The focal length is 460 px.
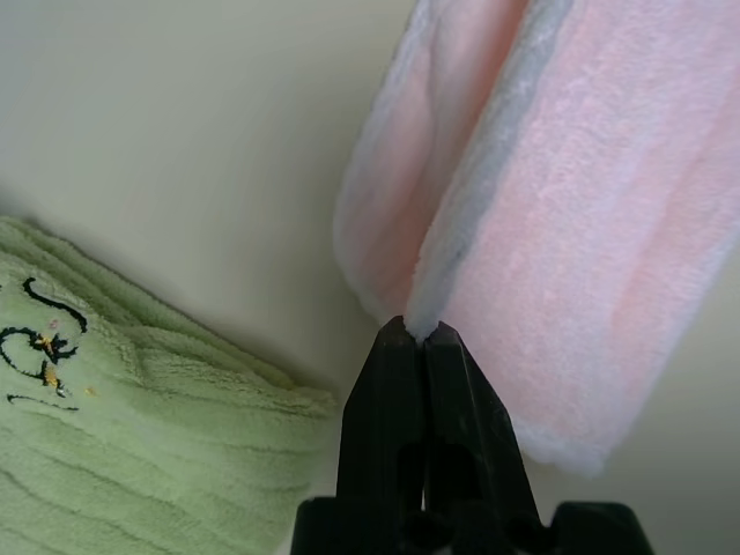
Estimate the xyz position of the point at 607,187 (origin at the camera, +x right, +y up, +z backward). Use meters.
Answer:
(0.072, 0.029, -0.139)

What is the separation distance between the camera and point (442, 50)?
0.519 feet

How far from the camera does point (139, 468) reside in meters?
0.17

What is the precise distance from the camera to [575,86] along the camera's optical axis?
0.443 ft

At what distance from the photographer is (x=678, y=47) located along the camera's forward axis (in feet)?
0.46

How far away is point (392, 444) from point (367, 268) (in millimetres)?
107

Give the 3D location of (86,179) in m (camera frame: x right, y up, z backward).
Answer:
(-0.123, 0.044, -0.197)

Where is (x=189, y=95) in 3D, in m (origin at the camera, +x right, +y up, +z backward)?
(-0.073, 0.075, -0.183)

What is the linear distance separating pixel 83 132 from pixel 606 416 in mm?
236

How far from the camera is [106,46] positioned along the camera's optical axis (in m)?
0.19

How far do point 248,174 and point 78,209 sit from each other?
8.3 cm

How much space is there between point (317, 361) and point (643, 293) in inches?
4.71

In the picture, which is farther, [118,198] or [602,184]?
[118,198]

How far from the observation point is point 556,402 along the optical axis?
152 mm

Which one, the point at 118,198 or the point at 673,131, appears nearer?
the point at 673,131

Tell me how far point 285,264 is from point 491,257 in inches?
3.21

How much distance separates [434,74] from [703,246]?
10.7 centimetres

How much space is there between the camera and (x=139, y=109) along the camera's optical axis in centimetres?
18.8

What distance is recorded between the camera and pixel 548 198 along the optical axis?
0.467 feet

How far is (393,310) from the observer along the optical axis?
0.583 ft
